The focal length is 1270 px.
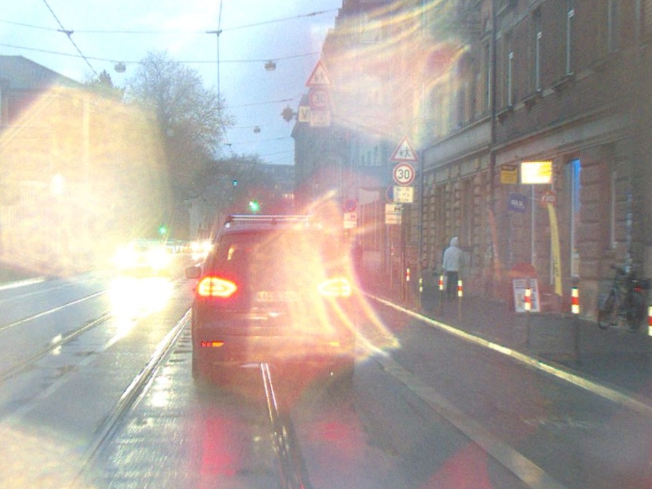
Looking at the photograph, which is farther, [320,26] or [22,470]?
[320,26]

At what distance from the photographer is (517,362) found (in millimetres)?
17168

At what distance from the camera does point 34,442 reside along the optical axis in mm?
9492

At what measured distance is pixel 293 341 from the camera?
13.0 meters

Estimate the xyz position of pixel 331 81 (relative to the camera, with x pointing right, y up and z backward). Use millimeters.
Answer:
(157, 4310, -35261)

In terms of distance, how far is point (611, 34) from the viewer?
2497cm

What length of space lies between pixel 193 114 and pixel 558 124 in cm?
1132

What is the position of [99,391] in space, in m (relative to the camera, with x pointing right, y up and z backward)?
(-2.32, -1.44, -12.94)

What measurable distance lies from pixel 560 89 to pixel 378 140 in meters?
8.07

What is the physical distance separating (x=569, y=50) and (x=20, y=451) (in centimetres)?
2127

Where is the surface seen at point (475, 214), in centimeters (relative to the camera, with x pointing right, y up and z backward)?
(458, 90, -3910)

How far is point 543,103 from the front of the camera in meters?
30.0

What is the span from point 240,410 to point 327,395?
91 cm

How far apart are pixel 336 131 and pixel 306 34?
8.77 ft

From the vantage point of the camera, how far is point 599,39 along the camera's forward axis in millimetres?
25188

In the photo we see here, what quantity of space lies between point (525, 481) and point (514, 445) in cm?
165

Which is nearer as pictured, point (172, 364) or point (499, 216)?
point (172, 364)

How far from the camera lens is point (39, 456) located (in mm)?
9022

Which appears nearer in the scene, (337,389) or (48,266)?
(337,389)

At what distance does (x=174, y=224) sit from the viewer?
43.3 feet

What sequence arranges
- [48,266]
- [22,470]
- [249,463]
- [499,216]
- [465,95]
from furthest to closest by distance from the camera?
[48,266]
[465,95]
[499,216]
[249,463]
[22,470]

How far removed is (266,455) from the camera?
12999 mm

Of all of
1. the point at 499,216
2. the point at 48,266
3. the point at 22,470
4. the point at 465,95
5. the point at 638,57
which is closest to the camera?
the point at 22,470
